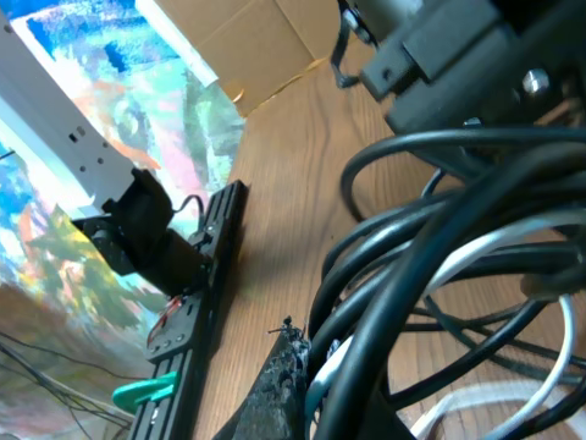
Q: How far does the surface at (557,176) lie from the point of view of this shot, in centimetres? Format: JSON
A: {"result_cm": 7.6}
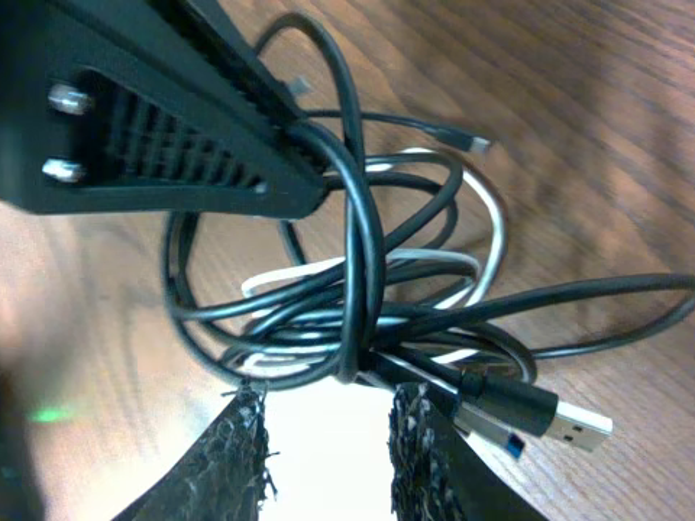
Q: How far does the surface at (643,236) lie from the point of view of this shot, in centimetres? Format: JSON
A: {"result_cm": 19.9}
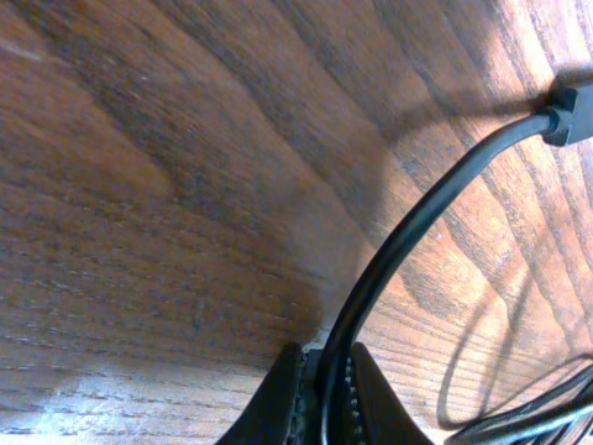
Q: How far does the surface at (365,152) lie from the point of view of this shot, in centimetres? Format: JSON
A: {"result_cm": 7.8}
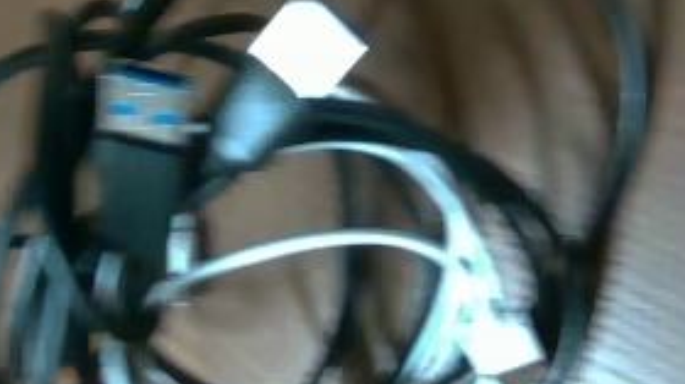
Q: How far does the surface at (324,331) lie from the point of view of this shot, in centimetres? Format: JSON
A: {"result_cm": 22.8}
